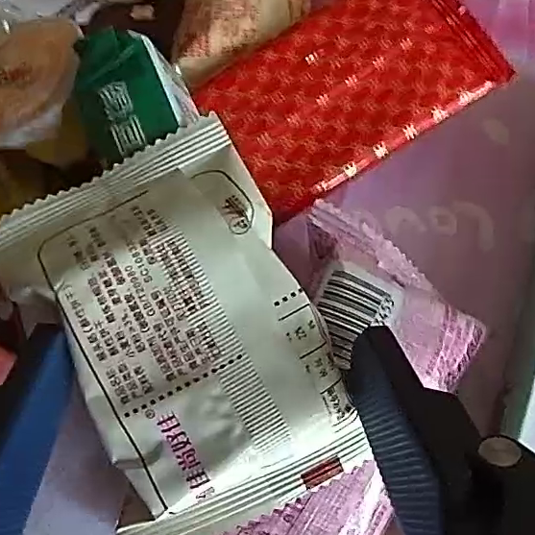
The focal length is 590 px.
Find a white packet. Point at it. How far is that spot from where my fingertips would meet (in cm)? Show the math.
Where the fingertips would meet: pixel (210, 343), depth ≈ 12.9 cm
White packet: pixel (196, 339), depth ≈ 11.3 cm
Ahead = object depth - fingertip depth = 11.3 - 12.9 = -1.6 cm
Right of the fingertips ≈ -0.3 cm
Down from the fingertips ≈ -0.5 cm
Straight-line distance = √(ahead² + right² + down²) = √((-1.6)² + (-0.3)² + (-0.5)²) = 1.7 cm
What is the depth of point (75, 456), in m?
0.14
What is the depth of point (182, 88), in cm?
15.9
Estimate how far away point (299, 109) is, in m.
0.18
